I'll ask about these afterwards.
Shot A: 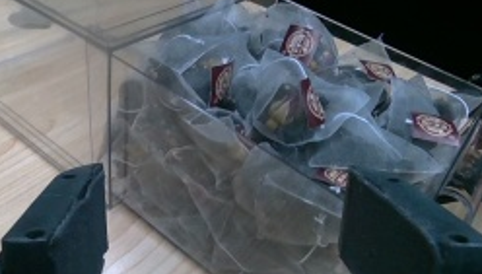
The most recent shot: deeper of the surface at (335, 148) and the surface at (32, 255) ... The surface at (335, 148).
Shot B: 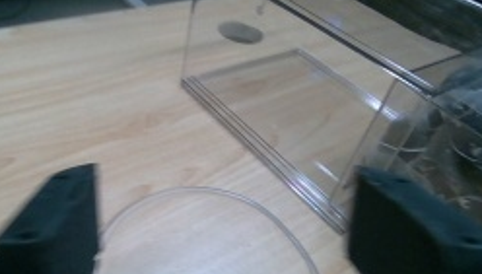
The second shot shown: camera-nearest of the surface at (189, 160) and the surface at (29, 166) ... The surface at (29, 166).
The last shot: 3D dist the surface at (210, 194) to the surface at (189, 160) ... 14.8 cm.
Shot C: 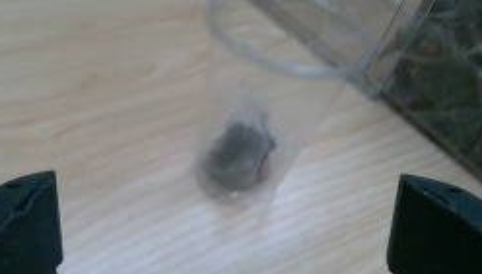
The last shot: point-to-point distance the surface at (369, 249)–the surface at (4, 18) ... 29.2 cm.
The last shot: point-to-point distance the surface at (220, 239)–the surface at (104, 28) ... 19.9 cm.
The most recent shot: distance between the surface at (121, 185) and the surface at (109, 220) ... 2.3 cm.
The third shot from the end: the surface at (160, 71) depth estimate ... 19.5 cm.
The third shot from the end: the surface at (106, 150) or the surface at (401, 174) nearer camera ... The surface at (401, 174).
